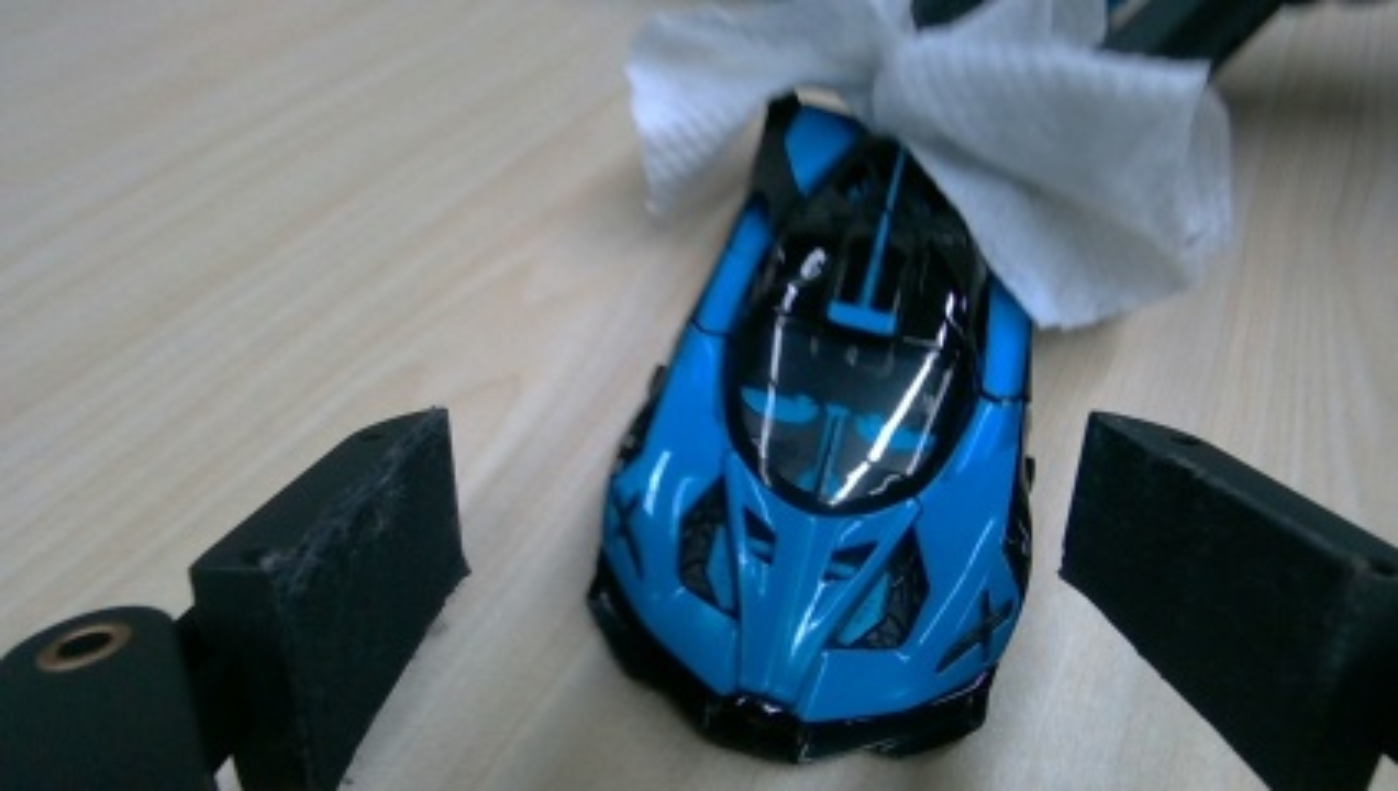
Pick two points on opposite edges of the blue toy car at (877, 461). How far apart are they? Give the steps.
Real span ~ 6.7 cm
Edges: (653, 384), (1027, 513)
Span in pixels = sqrt((1027 - 653)**2 + (513 - 384)**2) = 396 px
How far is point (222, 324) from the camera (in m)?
0.168
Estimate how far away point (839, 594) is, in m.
0.108
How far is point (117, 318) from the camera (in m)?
0.169
